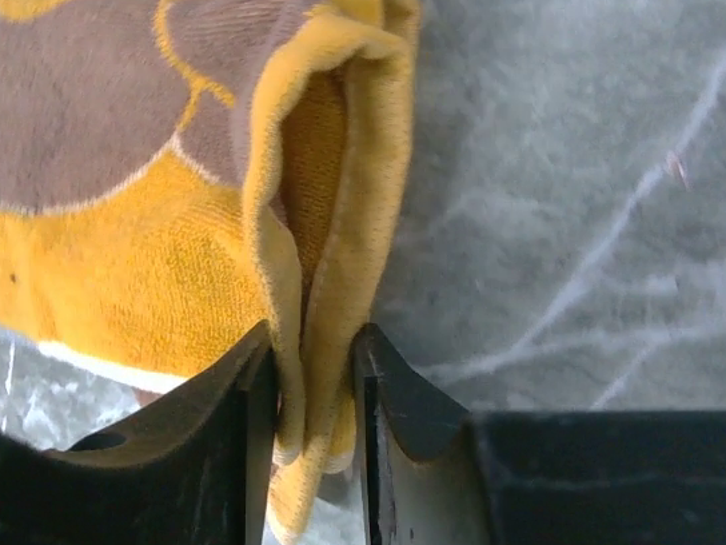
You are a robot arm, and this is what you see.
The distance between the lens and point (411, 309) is 147mm.
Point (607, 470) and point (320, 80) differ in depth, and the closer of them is point (607, 470).
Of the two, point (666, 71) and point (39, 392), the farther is point (39, 392).
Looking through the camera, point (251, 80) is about 136mm away.
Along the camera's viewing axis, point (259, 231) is 125mm out.
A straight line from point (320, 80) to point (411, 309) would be 60mm long.
